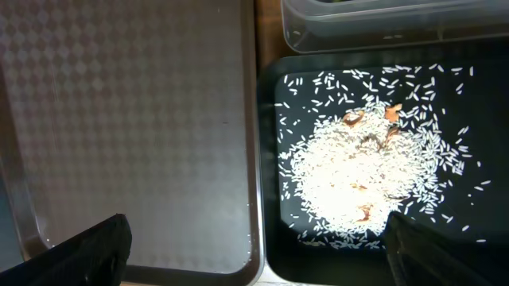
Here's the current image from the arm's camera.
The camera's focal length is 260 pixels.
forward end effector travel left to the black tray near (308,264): 102mm
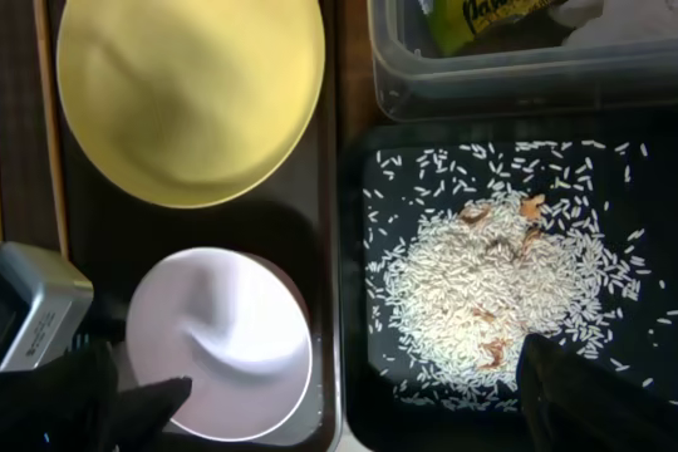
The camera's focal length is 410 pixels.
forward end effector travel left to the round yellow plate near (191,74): 220mm
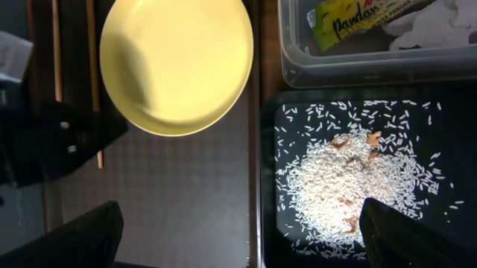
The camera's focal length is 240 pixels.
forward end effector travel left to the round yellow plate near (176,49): 227mm
